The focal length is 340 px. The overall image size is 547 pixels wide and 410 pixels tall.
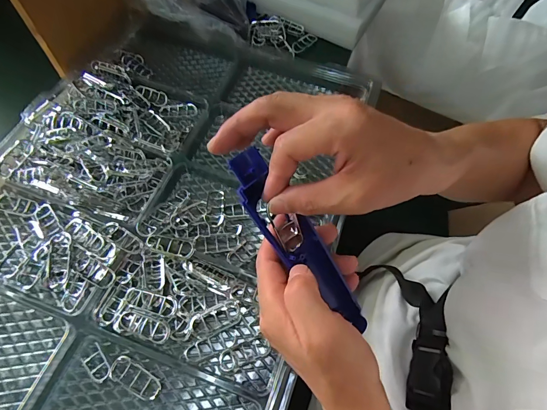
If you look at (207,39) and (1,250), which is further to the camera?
(207,39)

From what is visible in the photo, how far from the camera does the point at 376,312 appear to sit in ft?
1.200

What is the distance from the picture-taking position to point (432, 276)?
13.89 inches

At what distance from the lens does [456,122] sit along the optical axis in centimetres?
96.3

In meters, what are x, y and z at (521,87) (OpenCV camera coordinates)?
(0.686, -0.327, 0.927)

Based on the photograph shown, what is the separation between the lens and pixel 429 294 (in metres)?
0.341

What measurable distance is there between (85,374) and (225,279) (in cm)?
15.8

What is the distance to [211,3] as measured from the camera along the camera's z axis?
54.2 cm

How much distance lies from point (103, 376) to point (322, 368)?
23.4cm

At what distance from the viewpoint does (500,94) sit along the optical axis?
3.048 feet

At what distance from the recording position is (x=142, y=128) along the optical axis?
0.461 m

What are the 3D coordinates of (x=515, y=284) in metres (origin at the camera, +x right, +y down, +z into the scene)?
(0.191, 0.063, 0.265)

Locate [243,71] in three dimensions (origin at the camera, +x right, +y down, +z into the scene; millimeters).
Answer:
(-46, -206, 518)

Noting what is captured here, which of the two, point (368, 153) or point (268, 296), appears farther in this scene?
point (268, 296)

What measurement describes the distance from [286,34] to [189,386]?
1.730 feet

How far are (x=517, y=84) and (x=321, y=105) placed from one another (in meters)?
0.980

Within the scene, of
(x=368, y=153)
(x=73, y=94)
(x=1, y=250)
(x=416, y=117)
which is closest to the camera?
(x=368, y=153)

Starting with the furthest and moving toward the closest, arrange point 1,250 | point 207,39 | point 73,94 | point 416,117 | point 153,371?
point 416,117 → point 207,39 → point 73,94 → point 1,250 → point 153,371

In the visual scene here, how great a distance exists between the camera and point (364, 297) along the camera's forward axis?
416 millimetres

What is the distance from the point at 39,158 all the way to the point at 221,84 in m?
0.263

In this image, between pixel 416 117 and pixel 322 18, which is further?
pixel 416 117

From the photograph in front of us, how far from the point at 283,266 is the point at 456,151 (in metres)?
0.161

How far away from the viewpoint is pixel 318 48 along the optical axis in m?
0.570
